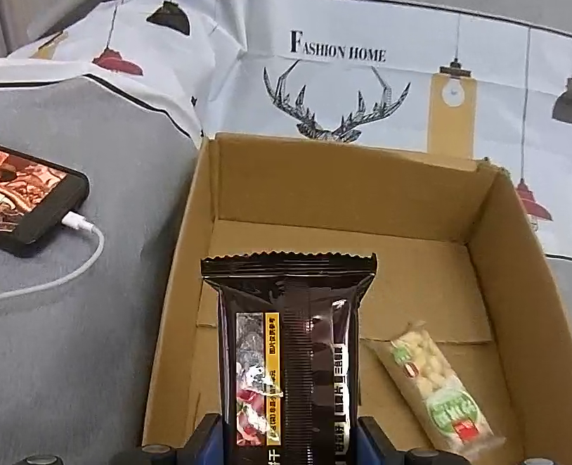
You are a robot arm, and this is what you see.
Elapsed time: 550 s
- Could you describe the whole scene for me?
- An open cardboard box sits in front of white fabric printed with antlers, hanging lamps and the words "Fashion Home". A gripper holds a shiny dark packet at the front, while a pale snack in a clear wrapper lies in the box. To the left, a phone with a lit screen is plugged into a white cable on a grey surface.
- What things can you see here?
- A cardboard box, a dark snack packet, a clear snack packet with a green and red label, a phone with a white cable, printed fabric and a grey surface.
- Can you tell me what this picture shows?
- A gripper holds a dark-wrapped snack packet over an open cardboard box that has another small snack packet inside.
- What's the distance to the spot at pixel (263, 115) from the camera position? No need to be exact. Answer in a sentence.
- Seen from the camera, the spot at pixel (263, 115) lies at a depth of 26 inches.
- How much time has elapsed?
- 550 seconds
- So how far away from us is the spot at pixel (117, 262) in this picture? No need to be exact. Answer in a sentence.
- The distance from the camera to the spot at pixel (117, 262) is 14 inches.
- i need the depth for the point located at (289, 387)
No need to be exact. Answer in a sentence.
- In this image, the depth of the point located at (289, 387) is roughly 6 inches.
- What's the z-distance of the point located at (437, 387) from the camera? No need to be exact. Answer in a sentence.
- In camera coordinates, the point located at (437, 387) has a depth of 15 inches.
